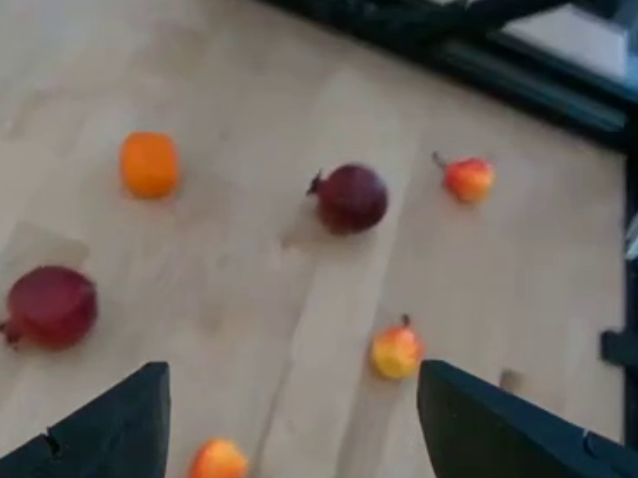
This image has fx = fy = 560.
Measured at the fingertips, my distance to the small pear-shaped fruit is 20 cm.
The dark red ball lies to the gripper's left.
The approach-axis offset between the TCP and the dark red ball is 18 cm.
